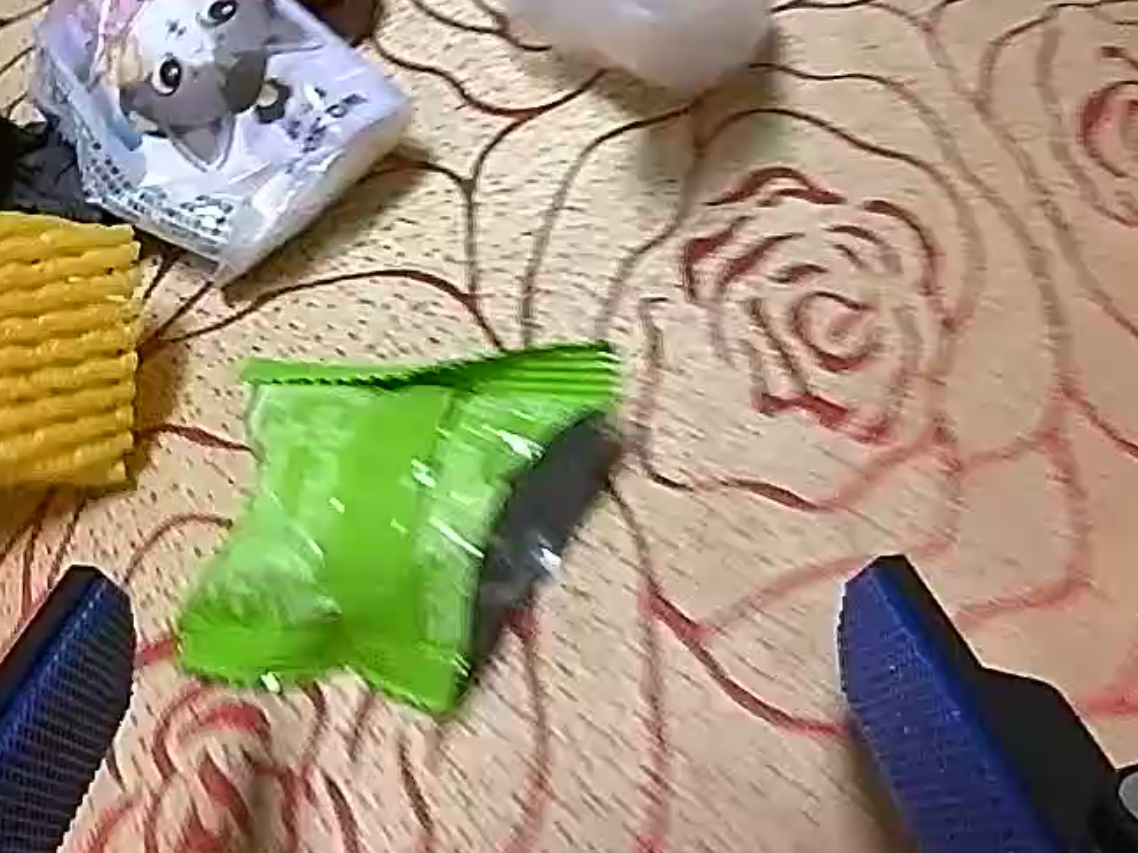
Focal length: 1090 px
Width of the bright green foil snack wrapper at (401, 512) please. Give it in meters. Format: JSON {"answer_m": 0.050}
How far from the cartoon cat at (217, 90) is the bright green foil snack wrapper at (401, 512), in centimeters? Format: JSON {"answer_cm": 10.3}
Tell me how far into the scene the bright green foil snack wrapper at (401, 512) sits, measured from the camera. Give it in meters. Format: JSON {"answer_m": 0.144}
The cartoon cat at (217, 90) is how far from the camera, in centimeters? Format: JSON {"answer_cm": 20.7}
